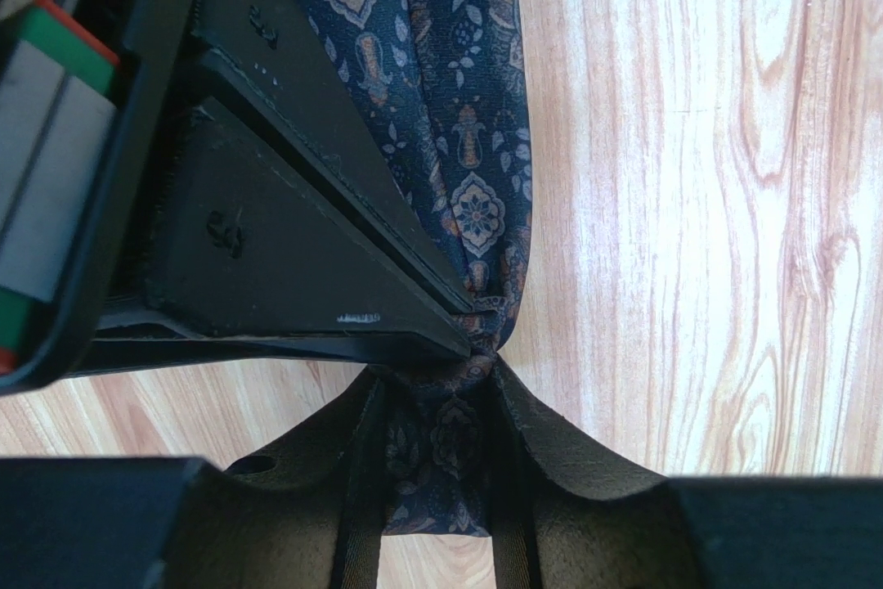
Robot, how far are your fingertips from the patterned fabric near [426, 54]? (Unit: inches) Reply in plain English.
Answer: Straight-line range from the fingertips to the patterned fabric: 3.2 inches.
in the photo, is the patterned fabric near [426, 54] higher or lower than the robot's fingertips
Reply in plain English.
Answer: In the photo, the patterned fabric near [426, 54] appears higher than the robot's fingertips.
